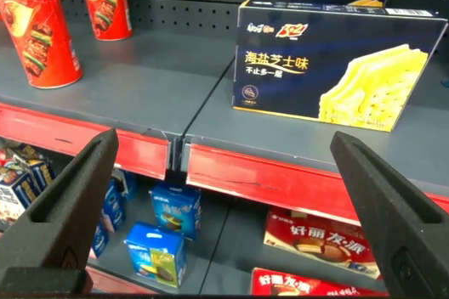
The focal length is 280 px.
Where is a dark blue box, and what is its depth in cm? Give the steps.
Pixel: (336, 64)
Opposite edges: (235, 57), (422, 72)
Apparent span = √((422 - 235)² + (72 - 57)²) = 188 px
Actual span ≈ 16.7 cm
Depth = focal length · actual span / apparent span = 280 · 16.7 / 188 = 24.9 cm
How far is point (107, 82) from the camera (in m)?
0.374
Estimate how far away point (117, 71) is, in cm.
40.2
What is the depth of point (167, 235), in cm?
52.0
